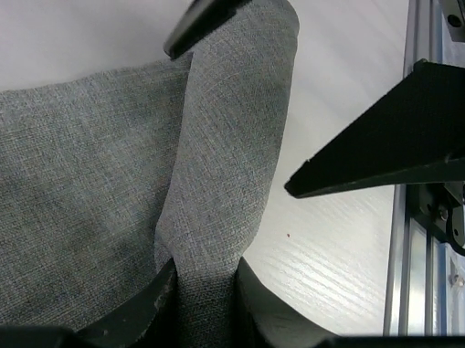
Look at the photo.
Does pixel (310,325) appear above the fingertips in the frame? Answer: no
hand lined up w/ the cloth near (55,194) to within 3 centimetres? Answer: no
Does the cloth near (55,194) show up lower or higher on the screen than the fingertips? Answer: higher
